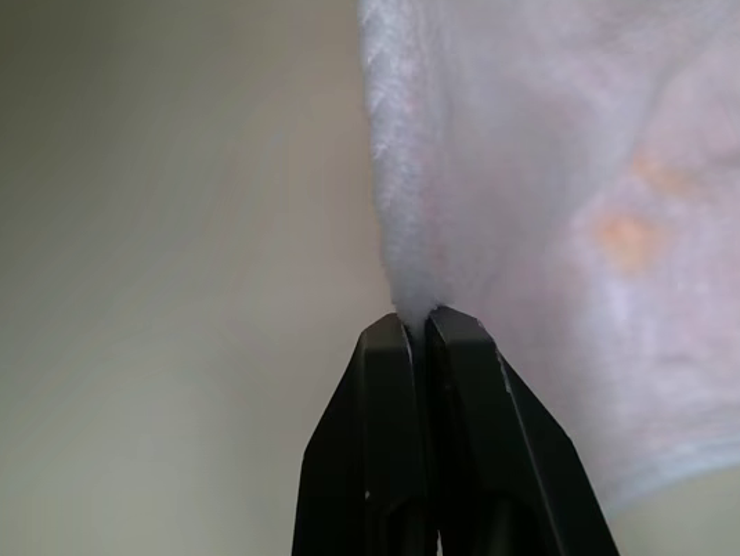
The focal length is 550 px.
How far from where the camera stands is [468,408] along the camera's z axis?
65 mm

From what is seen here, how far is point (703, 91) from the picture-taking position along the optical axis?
0.639 feet

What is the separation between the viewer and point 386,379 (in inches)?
2.74

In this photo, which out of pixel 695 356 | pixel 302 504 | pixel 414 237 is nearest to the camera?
pixel 302 504

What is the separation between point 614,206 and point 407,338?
0.126m

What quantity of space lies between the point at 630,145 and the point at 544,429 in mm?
147

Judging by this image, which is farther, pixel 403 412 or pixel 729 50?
pixel 729 50

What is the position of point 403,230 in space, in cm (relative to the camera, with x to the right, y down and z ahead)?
(0.6, -0.8, 9.3)

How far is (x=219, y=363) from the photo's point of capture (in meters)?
0.133

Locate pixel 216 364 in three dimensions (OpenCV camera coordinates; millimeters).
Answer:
(-38, 21, 133)

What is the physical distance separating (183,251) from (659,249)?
0.151 metres

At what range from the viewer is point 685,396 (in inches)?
7.03

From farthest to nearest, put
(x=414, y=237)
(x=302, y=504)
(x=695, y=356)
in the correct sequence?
(x=695, y=356)
(x=414, y=237)
(x=302, y=504)

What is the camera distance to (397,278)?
9.1 cm

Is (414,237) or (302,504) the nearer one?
(302,504)

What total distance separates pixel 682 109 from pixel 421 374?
0.165m

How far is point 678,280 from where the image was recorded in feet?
0.606

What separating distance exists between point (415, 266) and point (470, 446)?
35 millimetres

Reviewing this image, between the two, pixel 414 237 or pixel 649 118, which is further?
pixel 649 118

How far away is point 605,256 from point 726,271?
0.055 metres

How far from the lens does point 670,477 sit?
17.5 centimetres

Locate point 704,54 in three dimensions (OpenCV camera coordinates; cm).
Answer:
(11.8, -7.9, 19.6)

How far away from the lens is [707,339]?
18.6 centimetres
